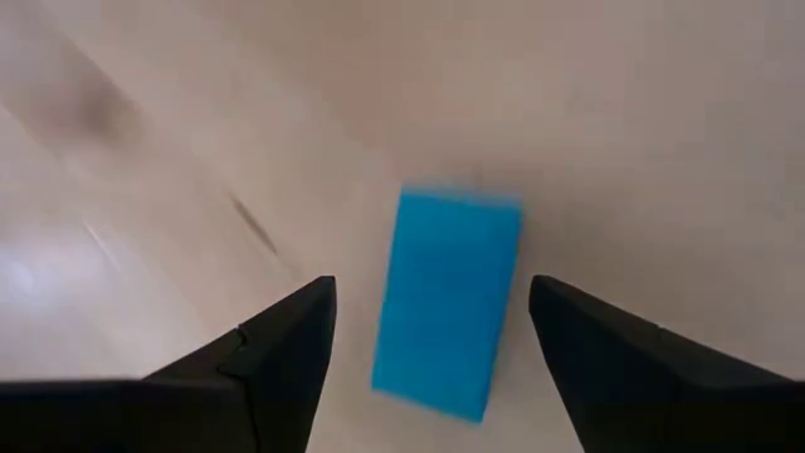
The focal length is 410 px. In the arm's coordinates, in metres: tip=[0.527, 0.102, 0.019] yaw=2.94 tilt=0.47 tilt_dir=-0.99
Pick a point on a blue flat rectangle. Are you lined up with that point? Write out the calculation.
Blue flat rectangle: pixel (447, 303)
Spot straight below the gripper: (447, 286)
Error right in the picture ≈ 0.000 m
Error up in the picture ≈ -0.005 m
Picture right, in the arm's axes = (cos(yaw), sin(yaw)) = (cos(2.94), sin(2.94)) = (-0.980, 0.200)
Picture up, in the arm's axes = (-sin(yaw), cos(yaw)) = (-0.200, -0.980)
Move = error right × picture right + error up × picture up = 0.000 × (-0.980, 0.200) + (-0.005) × (-0.200, -0.980) = (0.001, 0.005) m
Goal = tip + move = (0.527, 0.102) + (0.001, 0.005) = (0.528, 0.107) m
Length of the move = √(0.001² + 0.005²) = 0.005 m
Lined up (within 0.02 m)? 0.005 < 0.02, so yes
